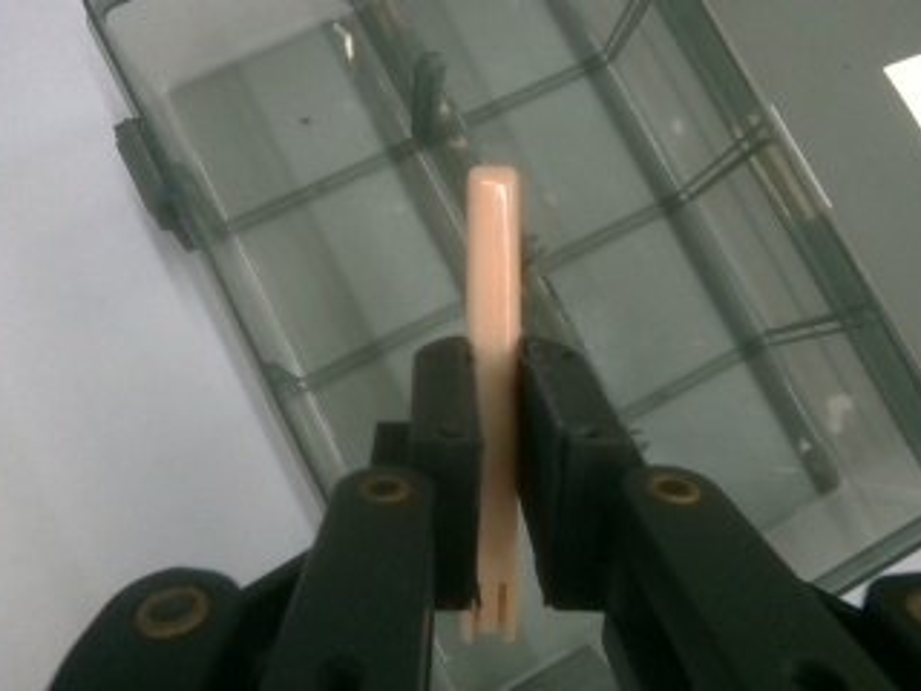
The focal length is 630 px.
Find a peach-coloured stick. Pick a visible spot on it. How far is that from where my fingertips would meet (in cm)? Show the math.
Where the fingertips would meet: at (482, 382), depth ≈ 11.2 cm
Peach-coloured stick: at (490, 179), depth ≈ 8.8 cm
Ahead = object depth - fingertip depth = 8.8 - 11.2 = -2.4 cm
Right of the fingertips ≈ -0.1 cm
Down from the fingertips ≈ -3.0 cm
Straight-line distance = √(ahead² + right² + down²) = √((-2.4)² + (-0.1)² + (-3.0)²) = 3.8 cm
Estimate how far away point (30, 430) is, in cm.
16.5
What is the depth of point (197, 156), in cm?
17.7
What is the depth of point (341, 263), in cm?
17.5
